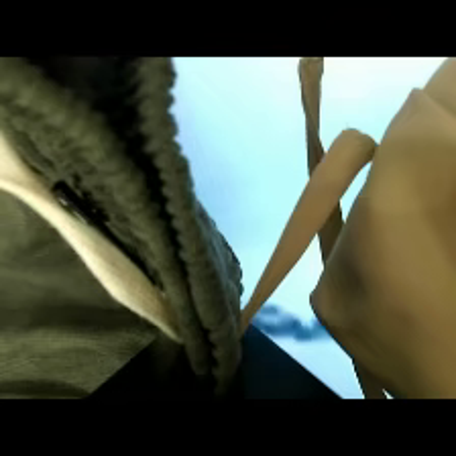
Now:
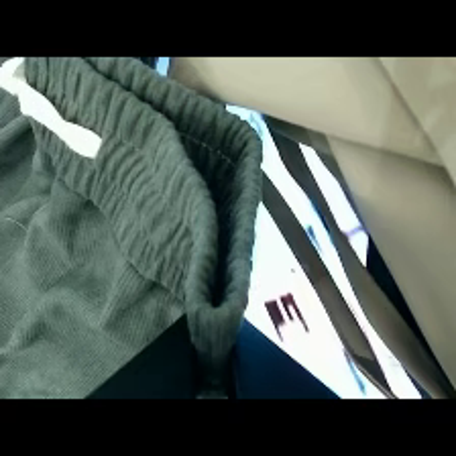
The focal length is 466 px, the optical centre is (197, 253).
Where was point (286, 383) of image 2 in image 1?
on the gripper
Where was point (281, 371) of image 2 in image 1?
on the gripper
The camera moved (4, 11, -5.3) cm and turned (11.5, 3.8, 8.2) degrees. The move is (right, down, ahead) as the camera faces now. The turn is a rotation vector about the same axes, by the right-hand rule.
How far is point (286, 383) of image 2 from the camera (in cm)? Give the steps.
Same point in image 1: it moves with the camera, so can't triangulate
Depth by eye ≈ 12.9 cm
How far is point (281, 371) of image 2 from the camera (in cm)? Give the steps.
Same point in image 1: it moves with the camera, so can't triangulate
Depth by eye ≈ 13.5 cm
